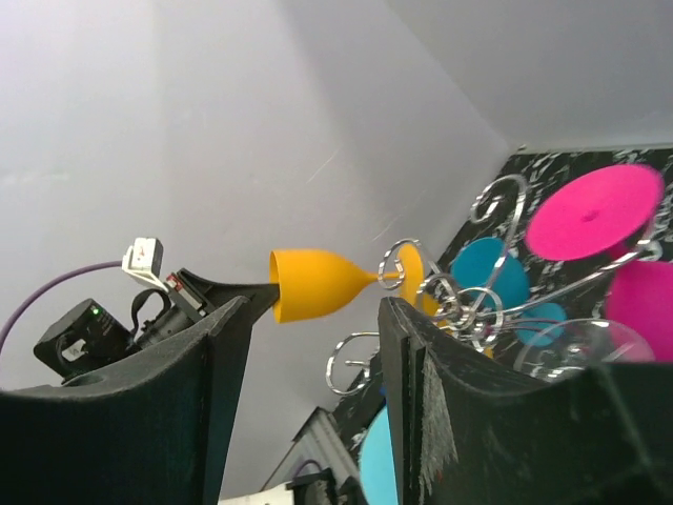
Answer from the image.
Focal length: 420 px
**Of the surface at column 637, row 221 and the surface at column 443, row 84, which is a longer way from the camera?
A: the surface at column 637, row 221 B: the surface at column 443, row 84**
B: the surface at column 443, row 84

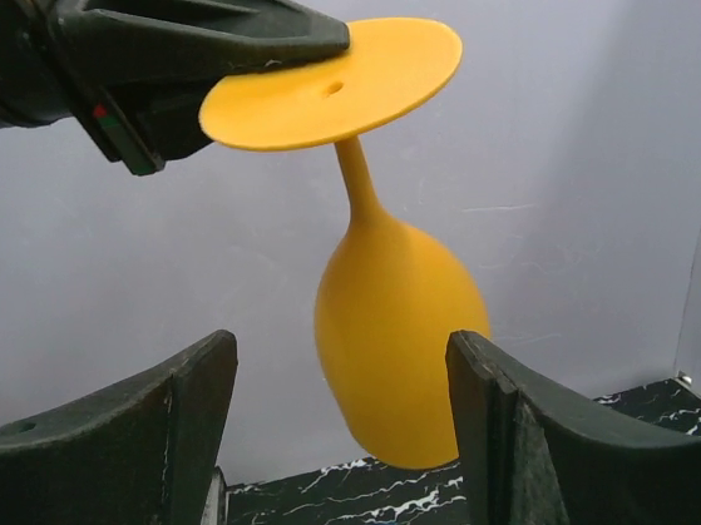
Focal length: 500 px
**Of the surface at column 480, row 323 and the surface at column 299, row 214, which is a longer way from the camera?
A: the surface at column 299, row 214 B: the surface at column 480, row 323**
A: the surface at column 299, row 214

